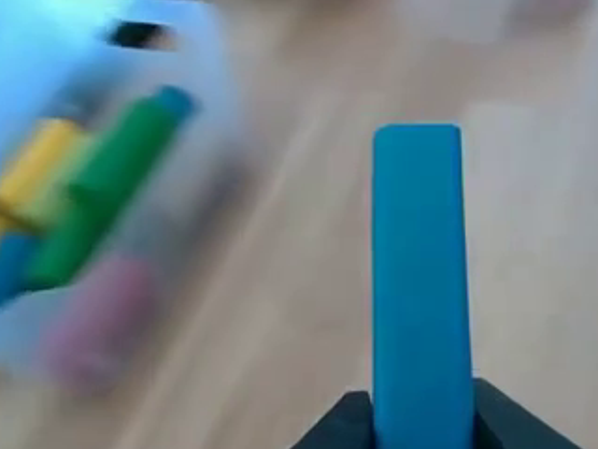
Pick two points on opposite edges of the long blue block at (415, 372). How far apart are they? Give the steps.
Actual size ≈ 1.4 cm
Edge pixels: (374, 373), (470, 371)
Size in pixels = √((470 - 374)² + (373 - 371)²) = 96 px
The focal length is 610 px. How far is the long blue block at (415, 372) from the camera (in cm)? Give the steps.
Depth = focal length × actual size / size in pixels = 610 × 1.4 / 96 = 8.9 cm
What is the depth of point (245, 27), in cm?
42.1
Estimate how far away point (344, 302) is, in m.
0.289
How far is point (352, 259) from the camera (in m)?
0.300
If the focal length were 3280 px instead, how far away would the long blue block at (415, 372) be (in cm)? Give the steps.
Depth = focal length × actual size / size in pixels = 3280 × 1.4 / 96 = 47.8 cm
